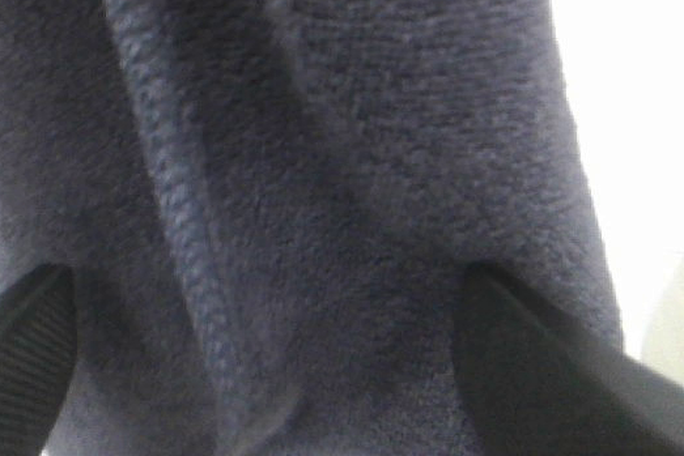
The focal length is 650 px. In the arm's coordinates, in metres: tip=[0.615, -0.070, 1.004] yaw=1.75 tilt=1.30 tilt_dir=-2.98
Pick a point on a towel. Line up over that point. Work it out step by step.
Towel: pixel (266, 137)
Going straight down, the gripper lands at: (266, 310)
Gap right in the picture ~ -0.004 m
Gap up in the picture ~ 0.012 m
Picture right, in the arm's axes = (cos(yaw), sin(yaw)) = (cos(1.75), sin(1.75)) = (-0.178, 0.984)
Picture up, in the arm's axes = (-sin(yaw), cos(yaw)) = (-0.984, -0.178)
Move = gap right * picture right + gap up * picture up = -0.004 * (-0.178, 0.984) + 0.012 * (-0.984, -0.178) = (-0.011, -0.006) m
Target = tip + move = (0.615, -0.070) + (-0.011, -0.006) = (0.604, -0.076) m
Length of the move = sqrt((-0.011)**2 + (-0.006)**2) = 0.013 m
Lined up before moving (within 0.02 m)? 0.013 < 0.02, so yes
